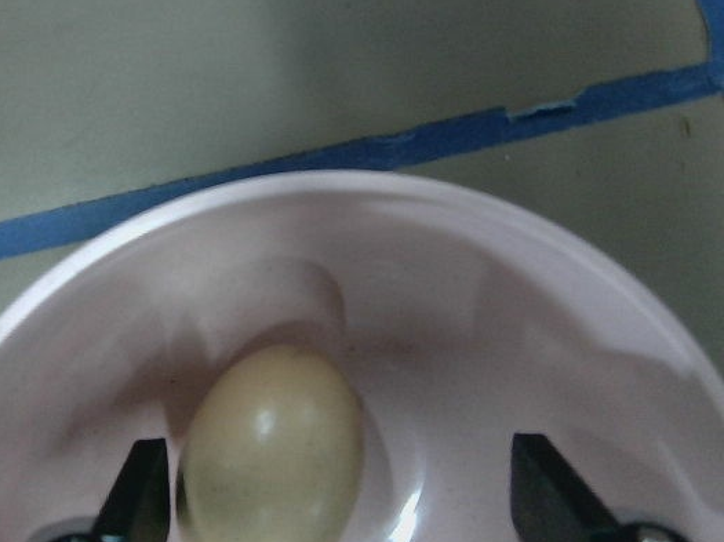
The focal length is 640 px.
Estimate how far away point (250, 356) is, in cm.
15.5
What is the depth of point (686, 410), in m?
0.146
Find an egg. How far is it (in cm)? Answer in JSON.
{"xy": [269, 448], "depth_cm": 13.9}
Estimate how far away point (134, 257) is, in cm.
13.6
